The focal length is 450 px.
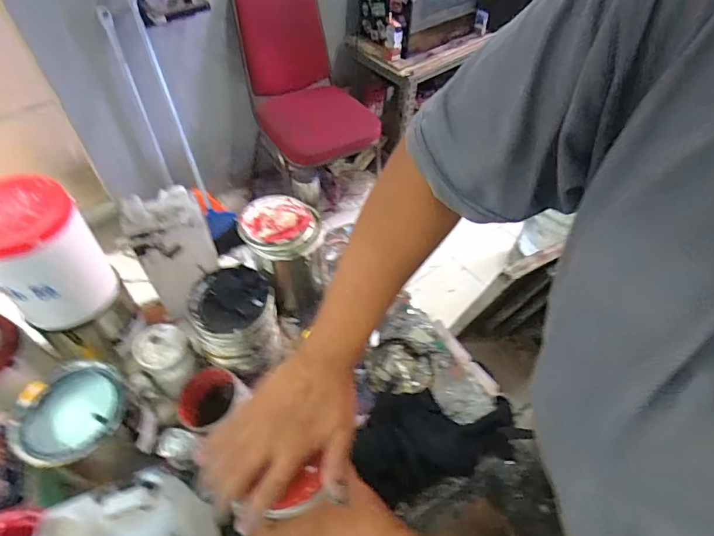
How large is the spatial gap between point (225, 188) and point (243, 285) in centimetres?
167.8

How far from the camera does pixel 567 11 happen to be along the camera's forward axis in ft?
0.822

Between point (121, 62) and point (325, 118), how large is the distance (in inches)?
35.19

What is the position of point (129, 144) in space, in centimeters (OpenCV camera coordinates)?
(-91.0, -49.2, 178.1)

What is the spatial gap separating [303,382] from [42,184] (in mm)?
336

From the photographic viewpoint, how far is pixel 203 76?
172.5 cm

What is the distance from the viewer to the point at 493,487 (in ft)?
1.855

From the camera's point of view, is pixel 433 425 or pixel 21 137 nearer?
pixel 433 425

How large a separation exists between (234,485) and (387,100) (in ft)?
6.930

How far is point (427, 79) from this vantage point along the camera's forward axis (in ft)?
6.277

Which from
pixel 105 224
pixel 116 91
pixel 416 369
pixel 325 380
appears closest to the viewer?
pixel 325 380

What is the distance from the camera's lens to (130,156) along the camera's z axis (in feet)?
5.947

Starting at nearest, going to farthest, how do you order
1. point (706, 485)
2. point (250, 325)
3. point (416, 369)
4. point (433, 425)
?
point (706, 485), point (250, 325), point (433, 425), point (416, 369)

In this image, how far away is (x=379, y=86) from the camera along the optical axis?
2.176 metres

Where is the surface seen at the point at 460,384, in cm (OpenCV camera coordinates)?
(15.2, 17.1, 65.5)

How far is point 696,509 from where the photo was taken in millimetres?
208

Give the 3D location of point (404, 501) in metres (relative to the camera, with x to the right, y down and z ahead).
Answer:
(0.058, 0.288, 0.549)

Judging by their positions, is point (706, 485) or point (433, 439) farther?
point (433, 439)

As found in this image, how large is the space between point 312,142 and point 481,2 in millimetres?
953

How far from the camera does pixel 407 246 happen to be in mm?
416

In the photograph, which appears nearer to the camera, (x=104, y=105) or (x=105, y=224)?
(x=104, y=105)

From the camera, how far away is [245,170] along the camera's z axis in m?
2.131

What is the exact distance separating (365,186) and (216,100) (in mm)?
781
